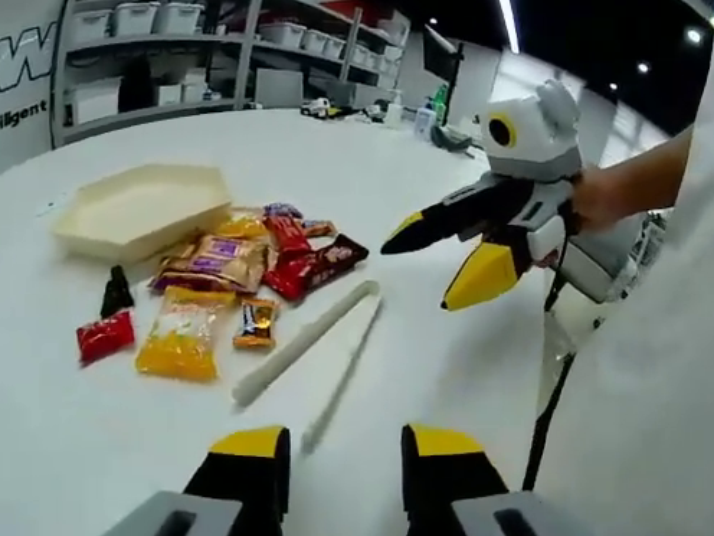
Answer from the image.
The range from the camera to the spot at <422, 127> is 1205mm.
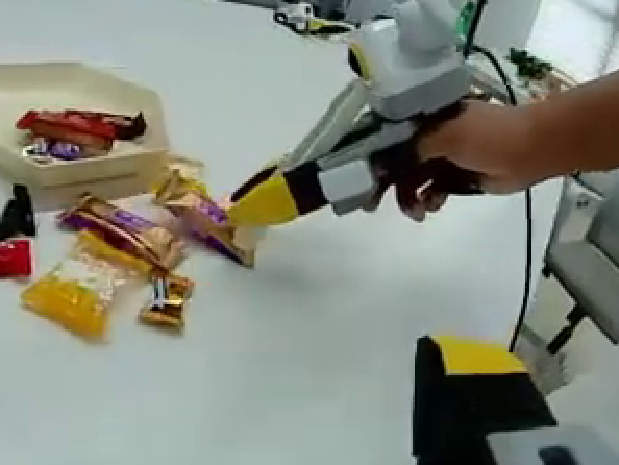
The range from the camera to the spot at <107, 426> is 183mm.
